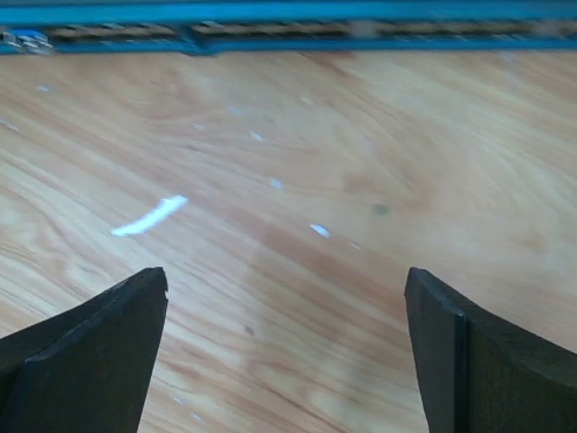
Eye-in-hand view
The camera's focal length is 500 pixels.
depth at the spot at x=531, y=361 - 7.9 centimetres
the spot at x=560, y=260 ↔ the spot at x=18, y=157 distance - 22.9 centimetres
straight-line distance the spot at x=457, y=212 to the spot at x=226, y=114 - 10.2 centimetres
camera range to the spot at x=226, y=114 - 21.0 centimetres
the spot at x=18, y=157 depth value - 21.9 centimetres
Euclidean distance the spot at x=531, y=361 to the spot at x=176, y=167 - 16.4 centimetres
